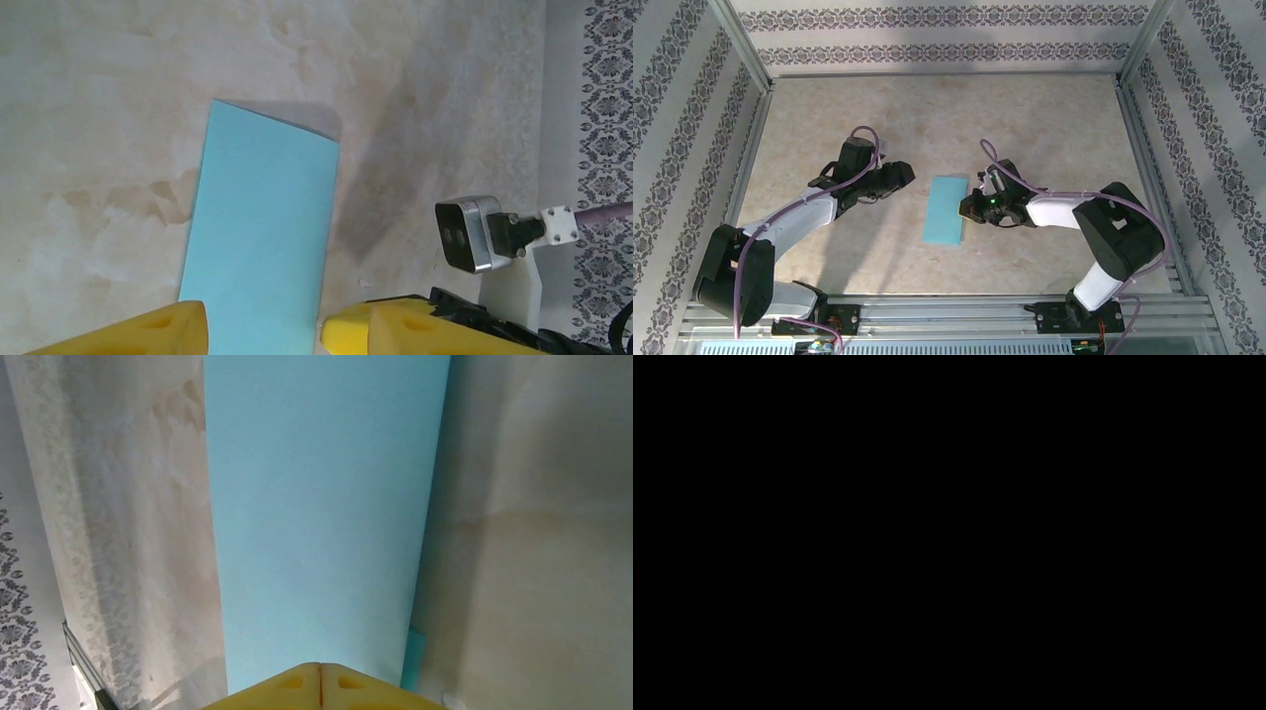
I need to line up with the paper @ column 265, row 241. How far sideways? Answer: 1.3 cm to the left or so.
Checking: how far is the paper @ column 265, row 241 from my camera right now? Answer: Maybe 23.7 cm.
